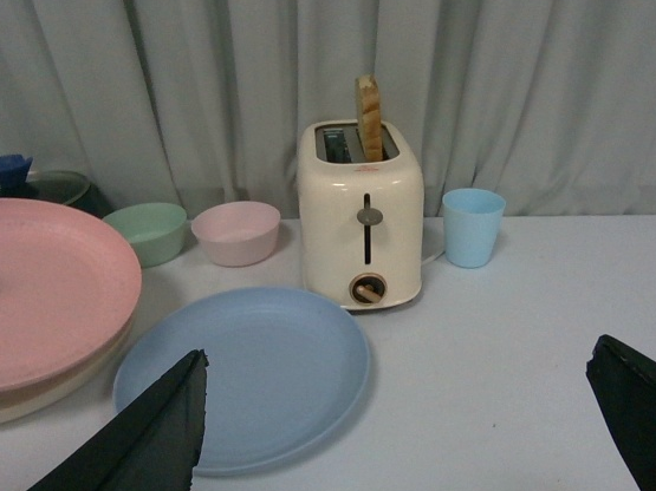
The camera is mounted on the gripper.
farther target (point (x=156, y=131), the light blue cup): Point (x=156, y=131).
